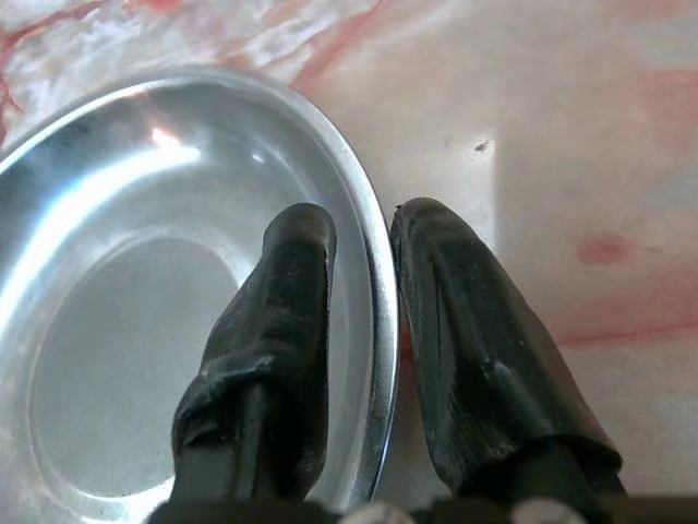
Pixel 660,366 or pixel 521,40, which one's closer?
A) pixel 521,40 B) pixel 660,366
B) pixel 660,366
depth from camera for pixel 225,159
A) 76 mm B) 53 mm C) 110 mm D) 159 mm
D) 159 mm
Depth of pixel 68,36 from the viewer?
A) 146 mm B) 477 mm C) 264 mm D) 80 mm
C) 264 mm
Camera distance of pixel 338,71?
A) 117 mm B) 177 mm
B) 177 mm
